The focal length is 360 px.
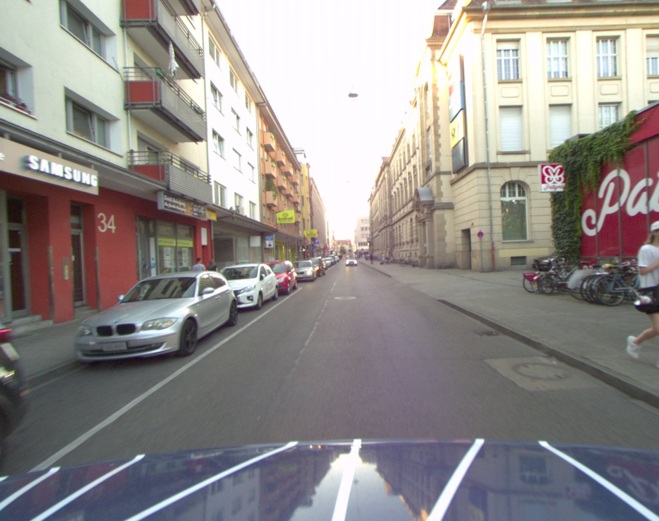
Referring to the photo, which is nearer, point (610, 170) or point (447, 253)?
point (610, 170)

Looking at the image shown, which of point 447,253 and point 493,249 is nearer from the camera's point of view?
point 493,249

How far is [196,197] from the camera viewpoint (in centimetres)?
1475

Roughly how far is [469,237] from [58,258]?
25.0m

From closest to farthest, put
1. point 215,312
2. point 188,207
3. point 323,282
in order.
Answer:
point 215,312 < point 188,207 < point 323,282

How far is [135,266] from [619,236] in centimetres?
1576

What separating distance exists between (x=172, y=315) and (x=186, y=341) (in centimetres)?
50

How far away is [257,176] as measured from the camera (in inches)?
1248

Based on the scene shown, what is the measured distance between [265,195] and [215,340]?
1072 inches

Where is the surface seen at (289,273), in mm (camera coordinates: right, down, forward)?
(-1742, 577, 16572)

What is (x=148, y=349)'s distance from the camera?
573cm

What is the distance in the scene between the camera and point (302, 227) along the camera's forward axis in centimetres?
5948

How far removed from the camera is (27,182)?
7.54 meters

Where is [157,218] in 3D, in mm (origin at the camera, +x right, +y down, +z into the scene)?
(-6632, -1652, 14733)

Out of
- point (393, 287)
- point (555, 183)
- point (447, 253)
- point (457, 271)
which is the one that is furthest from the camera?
point (447, 253)

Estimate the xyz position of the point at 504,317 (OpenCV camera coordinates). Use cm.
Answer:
(426, 138, 843)

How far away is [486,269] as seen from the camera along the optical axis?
76.8ft

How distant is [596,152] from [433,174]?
20067mm

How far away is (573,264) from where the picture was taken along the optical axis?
11.1 m

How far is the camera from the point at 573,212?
39.3 feet

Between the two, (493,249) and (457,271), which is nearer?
(493,249)

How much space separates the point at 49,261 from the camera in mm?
9566

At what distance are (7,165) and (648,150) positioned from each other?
14.5 metres
